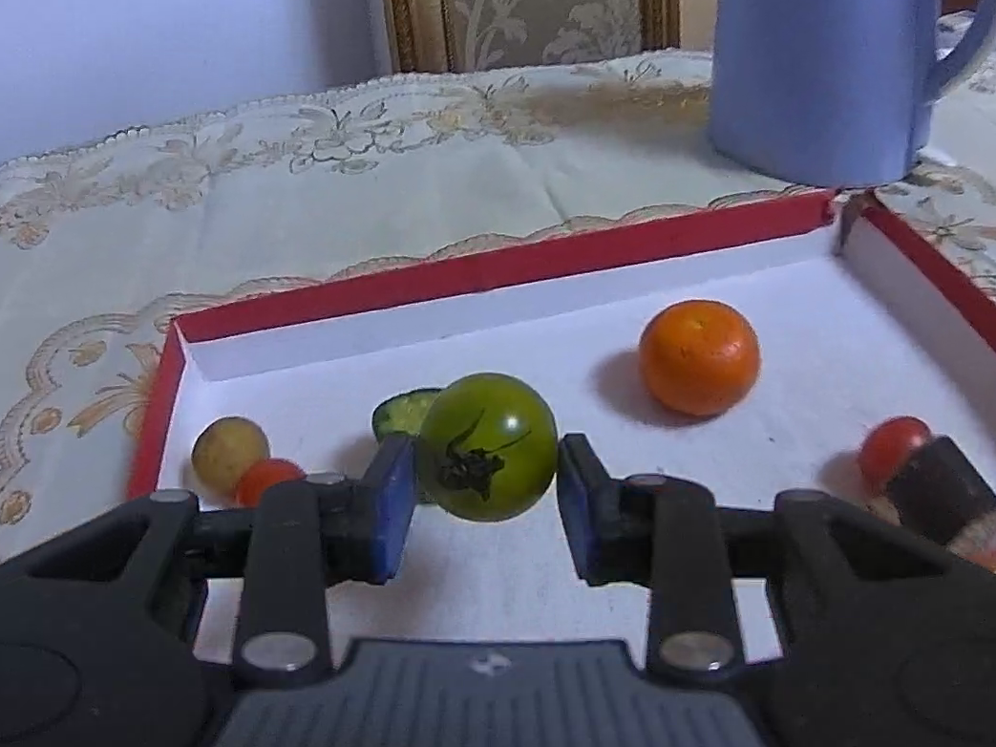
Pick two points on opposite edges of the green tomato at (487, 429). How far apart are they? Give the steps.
Physical size ≈ 3.1 cm
Endpoints: (487, 373), (487, 522)
Size in pixels = 522 − 373 = 149 px
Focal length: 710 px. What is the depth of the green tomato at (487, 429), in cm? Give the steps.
Depth = focal length × physical size ÷ size in pixels = 710 × 3.1 ÷ 149 = 14.8 cm
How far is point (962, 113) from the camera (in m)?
0.486
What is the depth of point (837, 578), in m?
0.071
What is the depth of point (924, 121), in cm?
37.8
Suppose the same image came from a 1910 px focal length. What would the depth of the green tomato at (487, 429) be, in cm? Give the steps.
Depth = focal length × physical size ÷ size in pixels = 1910 × 3.1 ÷ 149 = 39.7 cm
